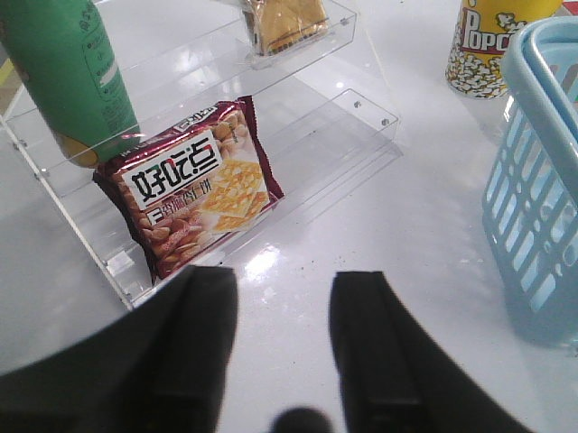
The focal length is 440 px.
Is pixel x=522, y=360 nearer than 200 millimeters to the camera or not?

No.

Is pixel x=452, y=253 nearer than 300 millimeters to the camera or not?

No.

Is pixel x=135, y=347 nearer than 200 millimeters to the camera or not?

Yes.

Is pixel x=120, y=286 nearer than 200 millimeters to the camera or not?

No.

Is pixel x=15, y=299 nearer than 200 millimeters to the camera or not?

No.

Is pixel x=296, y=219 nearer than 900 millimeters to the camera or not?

Yes.

